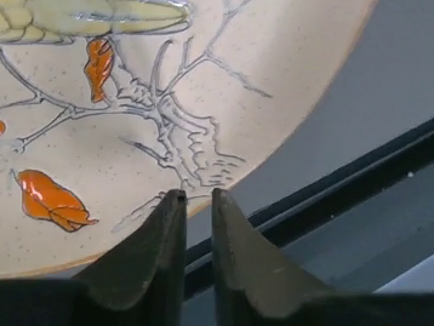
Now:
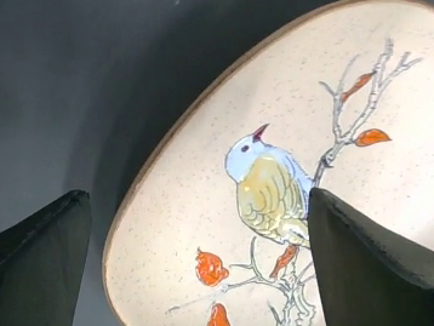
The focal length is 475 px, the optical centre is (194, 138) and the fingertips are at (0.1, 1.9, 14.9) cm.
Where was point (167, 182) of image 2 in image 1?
out of view
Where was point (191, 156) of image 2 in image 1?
out of view
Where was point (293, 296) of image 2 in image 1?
[165, 114]
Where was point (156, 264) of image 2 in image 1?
out of view
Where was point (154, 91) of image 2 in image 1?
out of view
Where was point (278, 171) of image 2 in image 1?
out of view
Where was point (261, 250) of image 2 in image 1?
[34, 66]
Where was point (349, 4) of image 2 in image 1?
out of view
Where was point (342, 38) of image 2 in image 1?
out of view
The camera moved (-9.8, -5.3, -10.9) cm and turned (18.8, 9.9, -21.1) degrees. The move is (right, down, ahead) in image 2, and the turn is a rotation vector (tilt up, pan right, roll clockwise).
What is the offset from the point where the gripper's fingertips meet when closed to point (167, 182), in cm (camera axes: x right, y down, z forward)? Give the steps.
Match in image 1: out of view, so can't triangulate
Depth by eye ≈ 18.4 cm
Right of the camera = (x − centre x) × depth ÷ focal length = (167 − 194) × 18.4 ÷ 475 = -1.0 cm
Down from the camera = (y − centre y) × depth ÷ focal length = (182 − 138) × 18.4 ÷ 475 = 1.7 cm
From the fingertips = (right, down, depth) − fingertips = (-1.0, 1.7, 18.4) − (0.1, 1.9, 14.9) = (-1.1, -0.2, 3.5) cm
Would the fingertips close on that exact spot? no
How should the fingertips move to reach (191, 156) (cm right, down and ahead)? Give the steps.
Match in image 1: out of view, so can't triangulate
Depth by eye ≈ 18.5 cm
Right of the camera = (x − centre x) × depth ÷ focal length = (191 − 194) × 18.5 ÷ 475 = -0.1 cm
Down from the camera = (y − centre y) × depth ÷ focal length = (156 − 138) × 18.5 ÷ 475 = 0.7 cm
From the fingertips = (right, down, depth) − fingertips = (-0.1, 0.7, 18.5) − (0.1, 1.9, 14.9) = (-0.2, -1.2, 3.6) cm
Would the fingertips close on that exact spot? no
